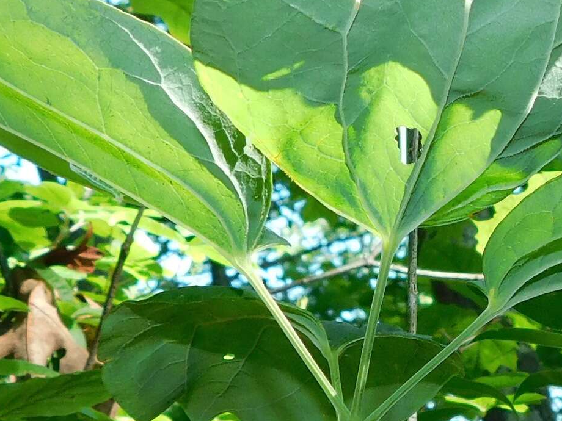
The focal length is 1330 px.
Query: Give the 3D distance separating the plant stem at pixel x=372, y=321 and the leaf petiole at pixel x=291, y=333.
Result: 0.017 m
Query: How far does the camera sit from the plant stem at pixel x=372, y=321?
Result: 0.254 m
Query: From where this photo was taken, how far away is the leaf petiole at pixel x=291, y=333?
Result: 0.258 m
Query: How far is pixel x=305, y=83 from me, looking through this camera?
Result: 0.245 m
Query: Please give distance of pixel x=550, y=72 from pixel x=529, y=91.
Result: 0.006 m
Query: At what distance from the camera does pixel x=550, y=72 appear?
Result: 0.251 m
